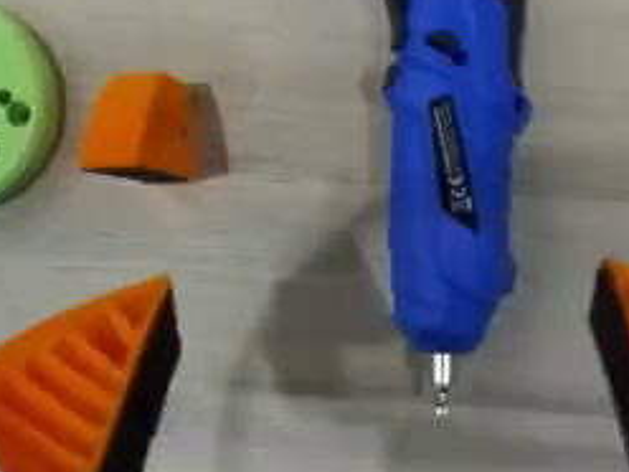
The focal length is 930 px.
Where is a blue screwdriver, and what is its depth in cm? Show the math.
Pixel: (450, 82)
Edges: (389, 111), (529, 108)
Size in the image = √((529 - 389)² + (111 - 108)²) = 140 px
True size ≈ 5.4 cm
Depth = focal length × true size / size in the image = 930 × 5.4 / 140 = 35.9 cm
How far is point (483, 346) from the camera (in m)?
0.38
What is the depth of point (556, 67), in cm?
38.2
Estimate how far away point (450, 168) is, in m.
0.34
